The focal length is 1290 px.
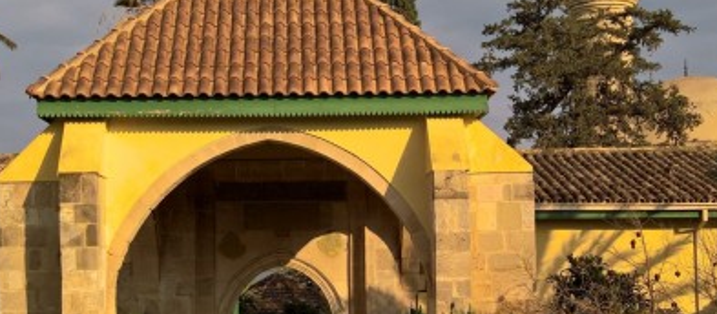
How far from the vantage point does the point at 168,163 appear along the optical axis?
568 inches

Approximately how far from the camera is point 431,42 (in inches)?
595

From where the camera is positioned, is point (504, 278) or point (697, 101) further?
point (697, 101)

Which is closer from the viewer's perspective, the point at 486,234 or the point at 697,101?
the point at 486,234

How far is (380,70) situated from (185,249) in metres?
5.63

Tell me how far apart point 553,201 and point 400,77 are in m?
4.67

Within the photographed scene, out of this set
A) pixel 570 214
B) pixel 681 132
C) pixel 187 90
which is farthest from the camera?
pixel 681 132

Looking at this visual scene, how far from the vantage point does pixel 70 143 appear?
14.2 m

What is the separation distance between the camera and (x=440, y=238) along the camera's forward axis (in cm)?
1373

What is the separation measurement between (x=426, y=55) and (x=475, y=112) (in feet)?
3.60

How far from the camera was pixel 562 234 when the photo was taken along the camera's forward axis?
60.1ft

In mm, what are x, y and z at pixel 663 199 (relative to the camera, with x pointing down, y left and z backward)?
(605, -4303, -18150)

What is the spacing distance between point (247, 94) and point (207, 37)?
4.89 feet

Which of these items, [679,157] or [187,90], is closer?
[187,90]

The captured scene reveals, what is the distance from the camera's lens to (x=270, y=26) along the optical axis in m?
15.5

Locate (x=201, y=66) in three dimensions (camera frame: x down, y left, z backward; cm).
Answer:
(-103, 178, -1469)

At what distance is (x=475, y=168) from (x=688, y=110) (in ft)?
69.3

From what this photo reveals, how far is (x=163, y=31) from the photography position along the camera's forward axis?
1549 centimetres

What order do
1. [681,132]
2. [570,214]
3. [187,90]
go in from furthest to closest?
[681,132] > [570,214] > [187,90]

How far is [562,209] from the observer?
58.9ft

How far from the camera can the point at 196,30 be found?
15461 mm

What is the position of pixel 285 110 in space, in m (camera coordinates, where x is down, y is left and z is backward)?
(-0.51, 0.80, -14.21)

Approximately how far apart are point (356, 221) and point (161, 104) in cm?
554
